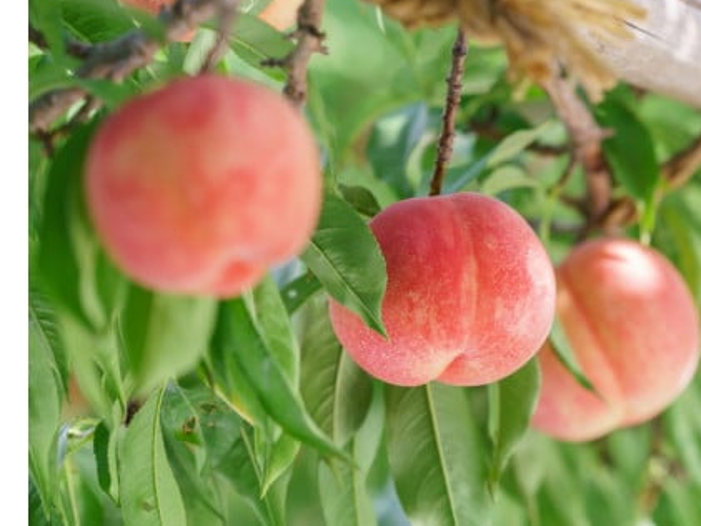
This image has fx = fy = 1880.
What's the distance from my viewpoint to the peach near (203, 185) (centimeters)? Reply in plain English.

That's 60.3 cm.

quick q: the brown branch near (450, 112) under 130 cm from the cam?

Yes.

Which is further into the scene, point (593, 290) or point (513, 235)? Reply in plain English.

Point (593, 290) is deeper.

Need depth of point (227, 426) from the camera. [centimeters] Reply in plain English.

Close to 93.0 cm.

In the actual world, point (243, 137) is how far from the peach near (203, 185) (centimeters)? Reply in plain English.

It's about 2.1 cm.

